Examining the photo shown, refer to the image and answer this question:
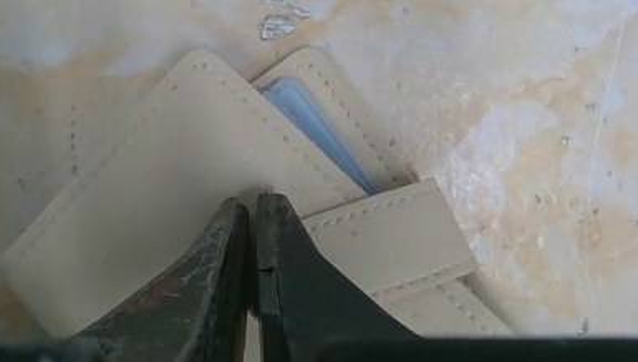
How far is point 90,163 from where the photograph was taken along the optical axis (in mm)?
160

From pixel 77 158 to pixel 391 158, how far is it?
72 mm

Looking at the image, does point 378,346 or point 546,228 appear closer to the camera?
point 378,346

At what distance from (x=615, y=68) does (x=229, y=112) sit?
0.091m

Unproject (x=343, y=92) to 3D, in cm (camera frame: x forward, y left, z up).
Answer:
(16.5, -0.5, 2.1)

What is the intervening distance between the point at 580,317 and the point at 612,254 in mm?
17

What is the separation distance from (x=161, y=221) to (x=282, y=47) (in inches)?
1.89

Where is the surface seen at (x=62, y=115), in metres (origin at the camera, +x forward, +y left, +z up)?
(0.158, 0.058, 0.015)

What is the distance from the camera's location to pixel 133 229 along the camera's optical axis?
161 millimetres

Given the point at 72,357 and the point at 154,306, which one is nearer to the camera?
the point at 72,357

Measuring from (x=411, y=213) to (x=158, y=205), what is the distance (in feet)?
0.187

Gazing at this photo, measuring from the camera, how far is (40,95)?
0.157 m

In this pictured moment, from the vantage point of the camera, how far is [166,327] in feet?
0.269

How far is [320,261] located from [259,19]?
0.240 ft

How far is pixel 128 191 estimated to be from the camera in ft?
0.524

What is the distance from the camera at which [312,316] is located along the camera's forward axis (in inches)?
3.39

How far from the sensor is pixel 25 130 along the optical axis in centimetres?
15.7

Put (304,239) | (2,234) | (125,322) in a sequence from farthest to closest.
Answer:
(2,234)
(304,239)
(125,322)

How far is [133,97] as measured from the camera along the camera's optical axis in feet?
0.522

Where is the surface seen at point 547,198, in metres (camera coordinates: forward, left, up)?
(0.173, -0.053, -0.004)

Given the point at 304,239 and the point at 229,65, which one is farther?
the point at 229,65

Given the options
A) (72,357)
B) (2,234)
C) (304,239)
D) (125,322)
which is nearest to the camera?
(72,357)

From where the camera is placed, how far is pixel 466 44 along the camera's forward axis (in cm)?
16.6
